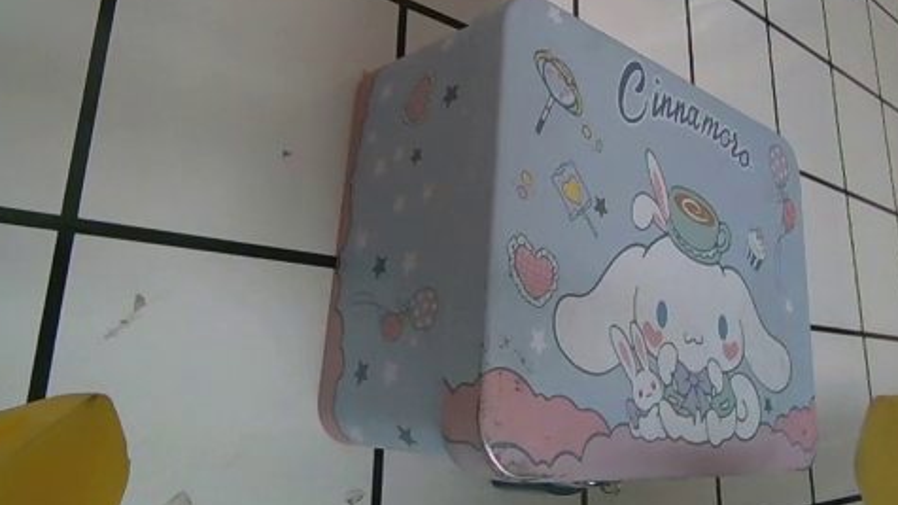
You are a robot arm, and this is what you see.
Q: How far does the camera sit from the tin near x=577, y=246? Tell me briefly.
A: 204 mm, roughly.
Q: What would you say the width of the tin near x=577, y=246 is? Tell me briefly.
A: About 127 mm, judging by the image.
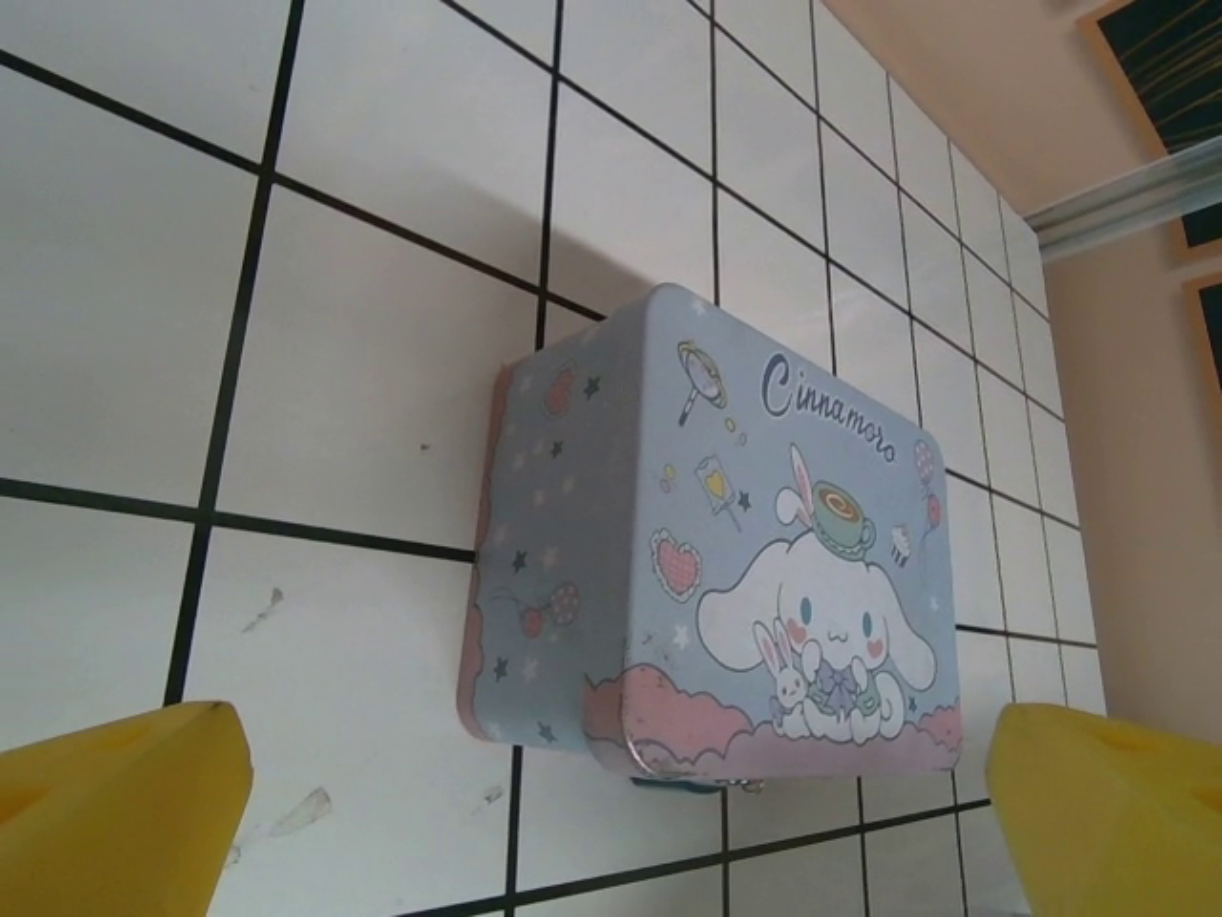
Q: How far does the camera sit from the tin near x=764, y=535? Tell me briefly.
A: 216 mm, roughly.
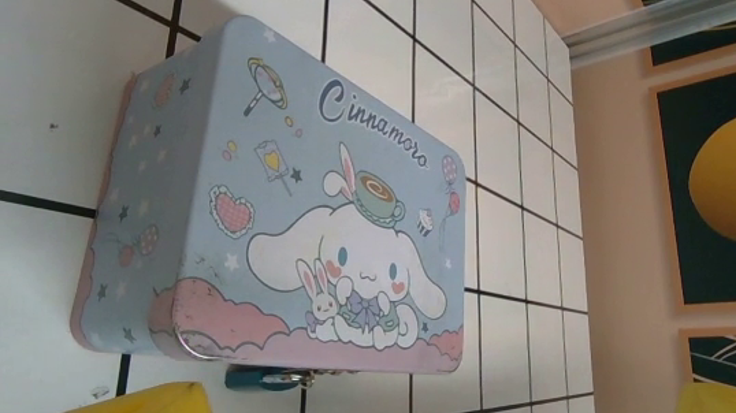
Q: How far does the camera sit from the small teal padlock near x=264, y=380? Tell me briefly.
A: 245 mm, roughly.
